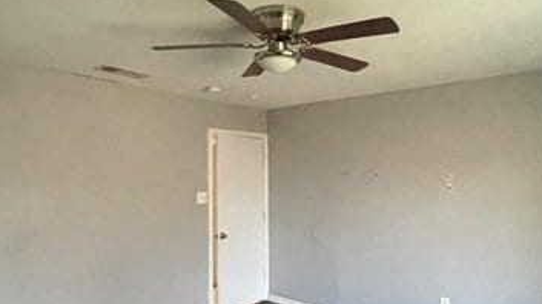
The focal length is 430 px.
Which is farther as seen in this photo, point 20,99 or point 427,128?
point 427,128

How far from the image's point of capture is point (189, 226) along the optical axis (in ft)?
14.2

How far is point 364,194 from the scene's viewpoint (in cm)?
428

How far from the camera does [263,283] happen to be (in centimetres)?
504

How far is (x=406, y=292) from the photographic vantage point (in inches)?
155

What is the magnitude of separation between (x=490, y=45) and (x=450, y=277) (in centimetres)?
203

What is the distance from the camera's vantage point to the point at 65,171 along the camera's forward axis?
339cm

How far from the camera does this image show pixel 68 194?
3.40m

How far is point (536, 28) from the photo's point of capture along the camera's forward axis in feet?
7.68

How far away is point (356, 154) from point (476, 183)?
119 centimetres

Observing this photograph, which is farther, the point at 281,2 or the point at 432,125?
the point at 432,125

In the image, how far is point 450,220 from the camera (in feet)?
12.1

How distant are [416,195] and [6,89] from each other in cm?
336

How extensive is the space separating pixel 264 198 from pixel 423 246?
1.93 meters

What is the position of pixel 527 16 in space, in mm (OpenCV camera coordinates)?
(1301, -684, 2163)

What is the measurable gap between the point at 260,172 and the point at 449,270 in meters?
2.31

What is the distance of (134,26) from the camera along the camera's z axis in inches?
92.7

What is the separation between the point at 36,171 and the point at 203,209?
1659 millimetres

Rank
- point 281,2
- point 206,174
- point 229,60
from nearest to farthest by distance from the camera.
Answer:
point 281,2 → point 229,60 → point 206,174

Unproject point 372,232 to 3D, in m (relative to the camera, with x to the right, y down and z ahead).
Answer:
(1.01, 0.80, 4.21)

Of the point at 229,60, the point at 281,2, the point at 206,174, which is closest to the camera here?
the point at 281,2

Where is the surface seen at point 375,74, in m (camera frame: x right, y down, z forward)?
(0.83, -0.61, 3.42)
